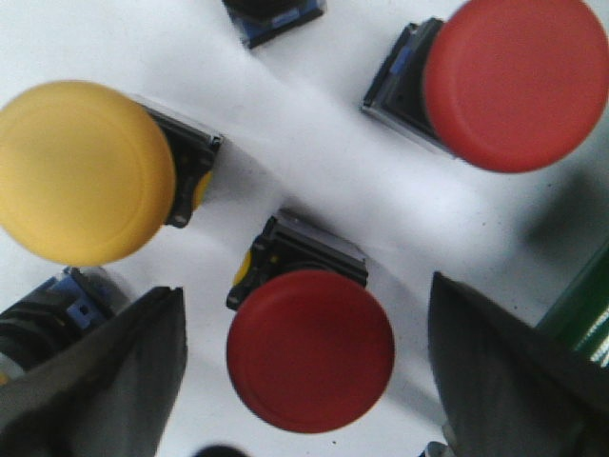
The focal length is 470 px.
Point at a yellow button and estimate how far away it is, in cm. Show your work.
Position in the image: (88, 173)
Edge pixels: (88, 83), (88, 265)
Size in the image = 265 − 83 = 182 px
Physical size ≈ 3.7 cm
Distance = focal length × physical size ÷ size in the image = 470 × 3.7 ÷ 182 = 9.6 cm
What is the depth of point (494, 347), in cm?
8.9
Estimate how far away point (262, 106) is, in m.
0.17
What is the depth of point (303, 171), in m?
0.17
